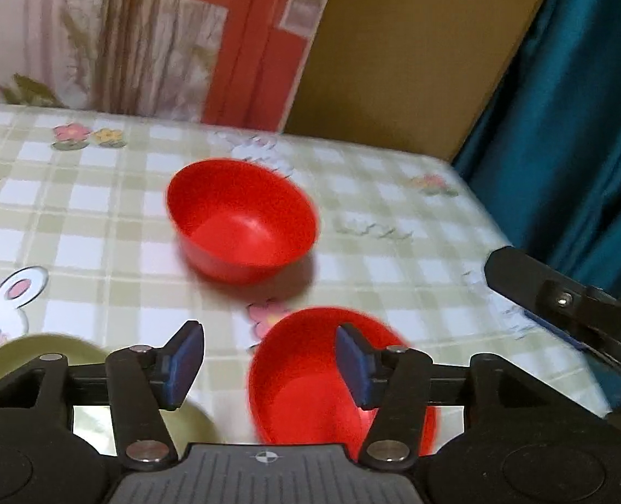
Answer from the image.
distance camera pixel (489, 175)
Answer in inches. 23.1 in
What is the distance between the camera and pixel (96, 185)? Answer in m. 0.307 m
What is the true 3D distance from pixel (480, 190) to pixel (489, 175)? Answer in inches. 1.2 in
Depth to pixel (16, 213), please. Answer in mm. 251 mm
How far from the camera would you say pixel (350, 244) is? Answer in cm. 37.0 cm
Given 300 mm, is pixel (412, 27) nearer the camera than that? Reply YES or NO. NO
